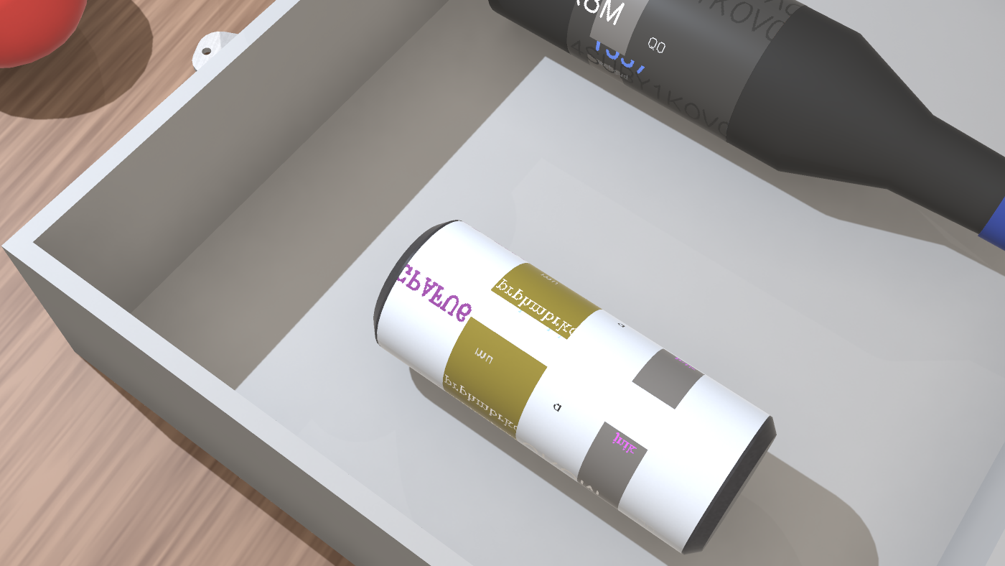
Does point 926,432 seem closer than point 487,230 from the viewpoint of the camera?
Yes

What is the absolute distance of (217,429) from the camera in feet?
1.19

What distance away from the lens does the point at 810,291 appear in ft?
1.45

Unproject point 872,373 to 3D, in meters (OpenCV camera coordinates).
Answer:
(0.136, 0.033, 0.425)

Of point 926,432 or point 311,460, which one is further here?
point 926,432

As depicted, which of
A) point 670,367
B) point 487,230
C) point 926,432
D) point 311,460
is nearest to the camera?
point 311,460

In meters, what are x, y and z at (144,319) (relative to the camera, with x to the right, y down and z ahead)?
(-0.134, 0.014, 0.432)

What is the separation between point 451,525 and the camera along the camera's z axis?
1.295 ft

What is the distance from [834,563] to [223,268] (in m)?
0.25

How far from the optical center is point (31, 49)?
0.47 m

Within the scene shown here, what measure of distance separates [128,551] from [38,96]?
0.676ft

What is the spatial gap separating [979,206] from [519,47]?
199 millimetres

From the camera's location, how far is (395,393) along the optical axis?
1.374 feet

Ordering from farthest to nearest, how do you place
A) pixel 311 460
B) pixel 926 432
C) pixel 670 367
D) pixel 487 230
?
1. pixel 487 230
2. pixel 926 432
3. pixel 670 367
4. pixel 311 460

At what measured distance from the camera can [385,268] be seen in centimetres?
44.5

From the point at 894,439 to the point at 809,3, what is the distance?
8.16 inches

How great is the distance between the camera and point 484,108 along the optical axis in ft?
1.59

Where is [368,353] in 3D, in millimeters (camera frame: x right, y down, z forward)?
(-49, 26, 426)

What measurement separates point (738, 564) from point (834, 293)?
11.5 cm

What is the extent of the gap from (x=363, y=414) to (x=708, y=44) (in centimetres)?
18.7

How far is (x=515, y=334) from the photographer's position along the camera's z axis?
1.223 ft

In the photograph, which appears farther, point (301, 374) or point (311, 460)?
point (301, 374)

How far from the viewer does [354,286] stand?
0.44 meters
